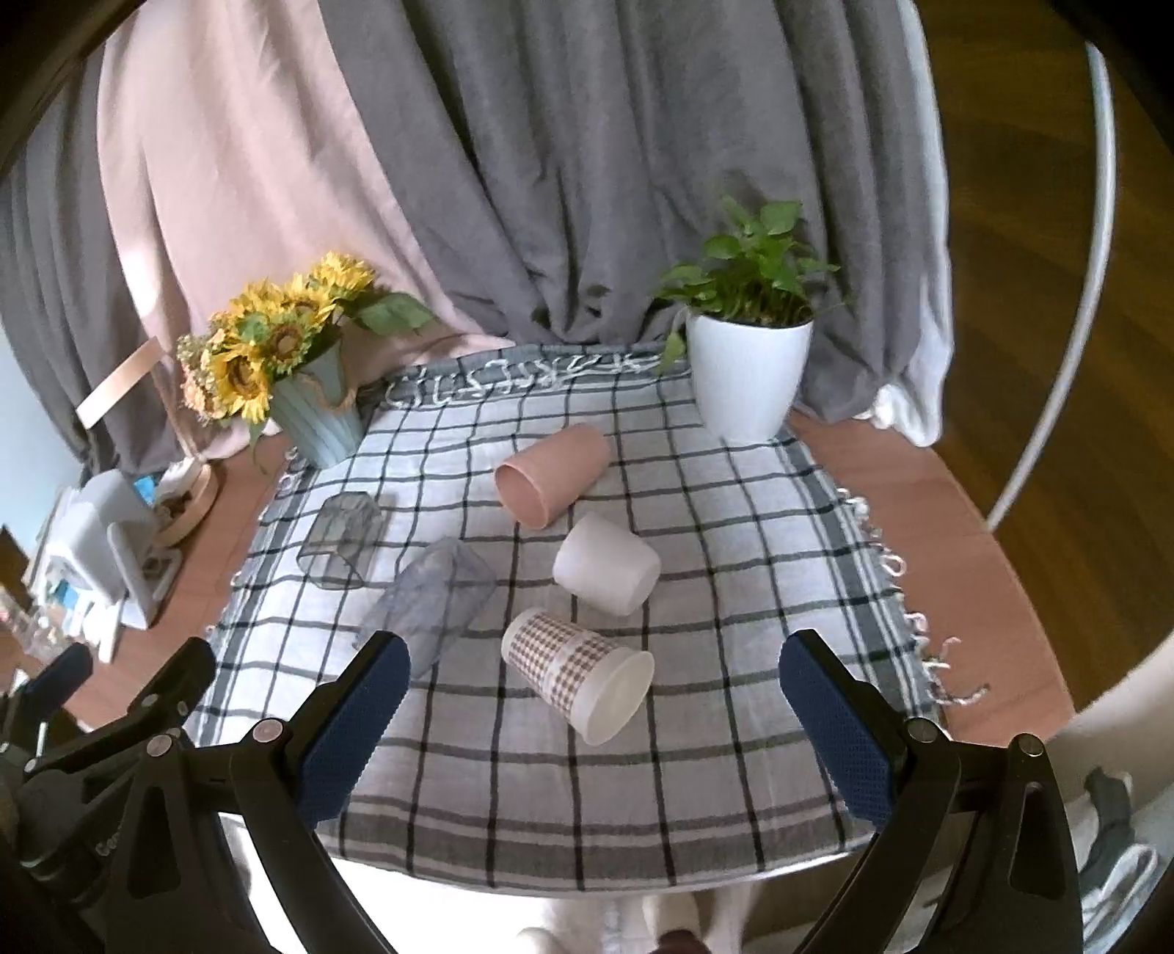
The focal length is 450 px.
Before I go further, how long is the pink cup at (540, 481) in inches? Return JSON.
Answer: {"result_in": 4.7}
how wide would u say the white cup at (605, 564) is
Answer in inches. Return JSON.
Answer: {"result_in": 3.0}
which one closer to camera, the checked paper cup at (593, 680) or the pink cup at (540, 481)? Return JSON.
Answer: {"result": "checked paper cup"}
Estimate how far from the lens the white plant pot at (748, 369) is. Answer in inches. Return JSON.
Answer: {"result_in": 16.7}
Checking: how far is the sunflower pot at (312, 402) from my camera right now in inches? Return JSON.
Answer: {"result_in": 18.8}
Distance of the checked cloth at (478, 789) from the lens in inches? Return JSON.
Answer: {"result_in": 10.5}
